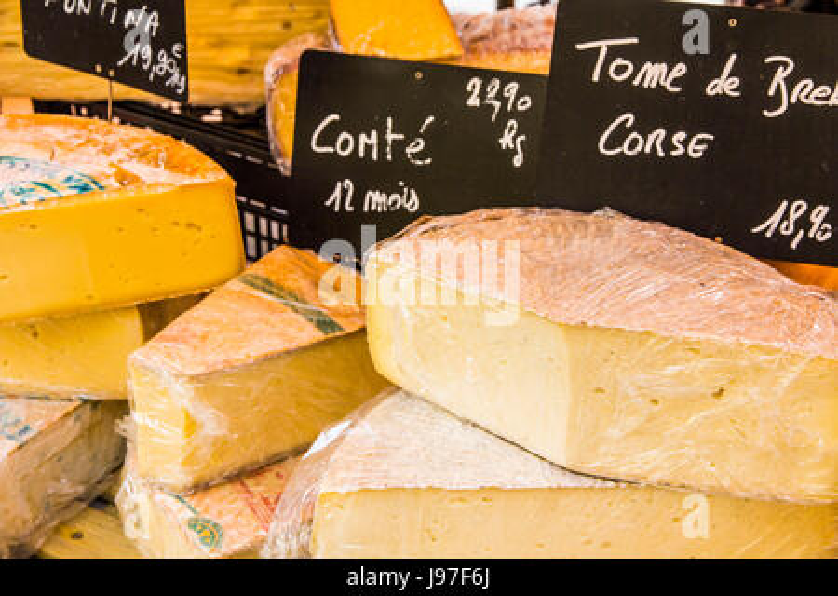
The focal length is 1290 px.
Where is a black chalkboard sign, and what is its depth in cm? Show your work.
Location: (406, 144)
Endpoints: (293, 166), (540, 121)
Size in pixels = √((540 - 293)² + (166 - 121)²) = 251 px
True size ≈ 16.0 cm
Distance = focal length × true size / size in pixels = 1290 × 16.0 / 251 = 82.2 cm
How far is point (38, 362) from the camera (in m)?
0.883
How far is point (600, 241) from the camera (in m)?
0.752
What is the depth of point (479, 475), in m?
0.736
